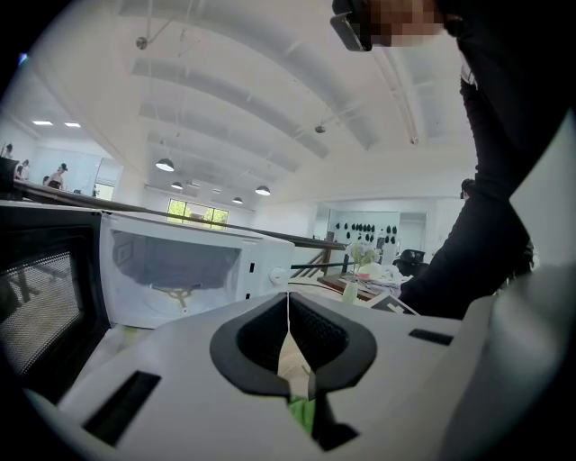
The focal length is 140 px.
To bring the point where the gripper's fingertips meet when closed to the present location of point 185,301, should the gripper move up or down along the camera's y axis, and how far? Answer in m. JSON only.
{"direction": "down", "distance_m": 0.148}

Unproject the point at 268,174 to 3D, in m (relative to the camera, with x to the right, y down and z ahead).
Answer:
(-0.736, -2.122, 5.125)

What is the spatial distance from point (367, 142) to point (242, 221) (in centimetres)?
563.9

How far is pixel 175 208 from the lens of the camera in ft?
16.250

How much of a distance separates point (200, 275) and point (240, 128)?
3956mm

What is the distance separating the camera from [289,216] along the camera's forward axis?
506.5 centimetres

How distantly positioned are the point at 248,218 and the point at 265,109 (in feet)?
15.172

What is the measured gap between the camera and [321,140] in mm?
3210

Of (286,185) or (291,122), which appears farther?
(286,185)

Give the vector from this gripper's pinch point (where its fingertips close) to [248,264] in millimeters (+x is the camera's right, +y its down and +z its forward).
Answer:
(-98, 31, 197)

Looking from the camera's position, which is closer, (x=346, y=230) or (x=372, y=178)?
(x=372, y=178)

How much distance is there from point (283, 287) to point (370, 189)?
3.380 meters

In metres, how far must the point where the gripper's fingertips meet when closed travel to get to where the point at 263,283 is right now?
0.212

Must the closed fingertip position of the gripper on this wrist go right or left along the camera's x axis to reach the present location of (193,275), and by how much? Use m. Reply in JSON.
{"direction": "left", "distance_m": 0.323}

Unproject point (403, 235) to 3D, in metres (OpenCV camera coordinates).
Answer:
(3.803, 0.237, 3.684)

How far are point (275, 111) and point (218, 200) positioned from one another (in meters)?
4.455

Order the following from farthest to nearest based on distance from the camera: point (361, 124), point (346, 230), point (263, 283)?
1. point (346, 230)
2. point (361, 124)
3. point (263, 283)

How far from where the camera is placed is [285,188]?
504.7 cm

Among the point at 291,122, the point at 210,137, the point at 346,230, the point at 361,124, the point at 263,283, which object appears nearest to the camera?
the point at 263,283

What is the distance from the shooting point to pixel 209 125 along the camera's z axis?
2849 millimetres

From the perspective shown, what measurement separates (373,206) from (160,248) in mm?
4888

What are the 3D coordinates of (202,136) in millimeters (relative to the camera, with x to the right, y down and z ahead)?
(-2445, -2666, 3148)

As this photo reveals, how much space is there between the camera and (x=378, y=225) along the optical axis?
4.085 m

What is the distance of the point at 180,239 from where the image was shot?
22.4cm

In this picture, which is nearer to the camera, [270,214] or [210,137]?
[210,137]

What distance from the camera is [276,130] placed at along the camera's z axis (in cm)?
305.2

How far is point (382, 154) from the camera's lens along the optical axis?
2.642m
